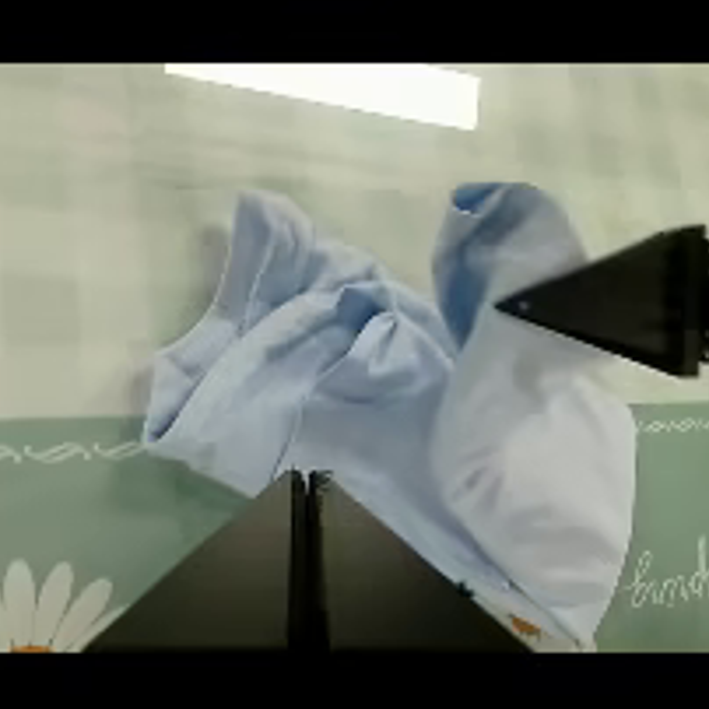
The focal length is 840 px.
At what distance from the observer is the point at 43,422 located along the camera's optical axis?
422mm

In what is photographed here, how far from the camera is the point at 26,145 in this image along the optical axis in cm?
45.9

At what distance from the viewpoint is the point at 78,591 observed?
406 millimetres

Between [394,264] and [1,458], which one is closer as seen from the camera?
[1,458]

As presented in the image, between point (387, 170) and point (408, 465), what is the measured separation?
21.9cm

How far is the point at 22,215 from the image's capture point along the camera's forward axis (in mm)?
447

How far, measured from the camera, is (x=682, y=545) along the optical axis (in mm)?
640

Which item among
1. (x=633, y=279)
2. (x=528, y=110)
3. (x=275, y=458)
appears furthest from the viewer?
(x=528, y=110)

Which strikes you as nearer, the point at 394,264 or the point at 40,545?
the point at 40,545

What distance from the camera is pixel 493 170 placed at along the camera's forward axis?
651 millimetres

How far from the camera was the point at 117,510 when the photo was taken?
16.86 inches

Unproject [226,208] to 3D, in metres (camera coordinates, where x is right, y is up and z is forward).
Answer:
(-0.078, 0.089, 0.515)

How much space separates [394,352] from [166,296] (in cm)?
13.4

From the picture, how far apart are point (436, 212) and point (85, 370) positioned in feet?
0.927

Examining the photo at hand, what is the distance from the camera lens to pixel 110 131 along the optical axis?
48.9 cm

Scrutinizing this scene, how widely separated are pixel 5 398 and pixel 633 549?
0.440m

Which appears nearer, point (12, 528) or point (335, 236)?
point (12, 528)

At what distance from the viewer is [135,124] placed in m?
0.499

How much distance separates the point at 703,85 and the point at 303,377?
0.591 metres

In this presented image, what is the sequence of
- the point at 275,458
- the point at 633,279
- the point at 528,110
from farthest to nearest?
the point at 528,110, the point at 275,458, the point at 633,279

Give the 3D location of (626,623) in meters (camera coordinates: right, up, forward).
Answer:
(0.187, -0.185, 0.586)

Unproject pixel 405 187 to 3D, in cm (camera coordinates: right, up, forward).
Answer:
(3.6, 11.7, 59.8)

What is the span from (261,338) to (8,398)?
0.451ft
